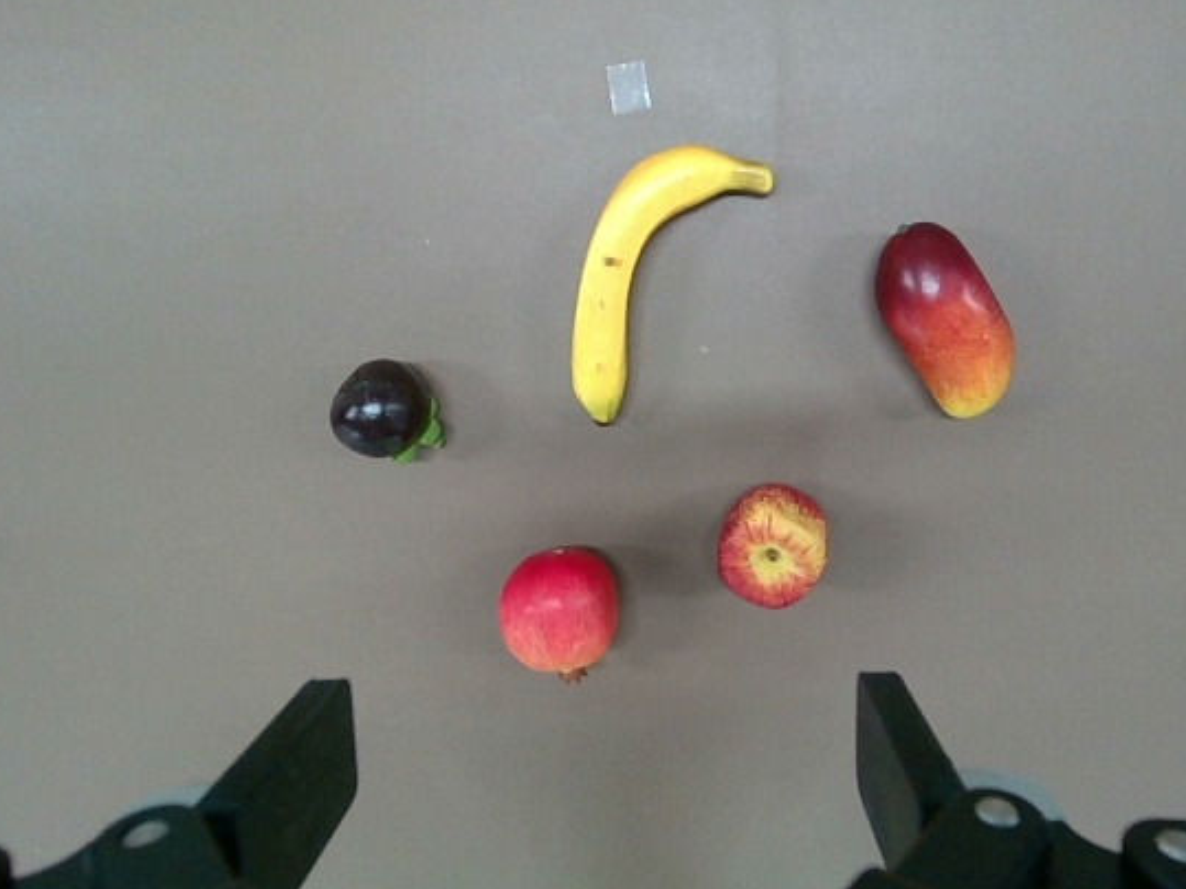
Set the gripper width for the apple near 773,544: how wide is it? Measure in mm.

Approximately 64 millimetres.

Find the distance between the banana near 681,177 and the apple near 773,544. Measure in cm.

About 22.5 centimetres.

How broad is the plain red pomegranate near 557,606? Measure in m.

It's about 0.073 metres across.

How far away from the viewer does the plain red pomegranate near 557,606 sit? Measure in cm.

About 52.5 centimetres.

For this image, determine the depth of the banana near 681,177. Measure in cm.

I'd say 50.6 centimetres.

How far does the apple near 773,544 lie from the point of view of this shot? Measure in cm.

The camera is 50.7 centimetres from the apple near 773,544.

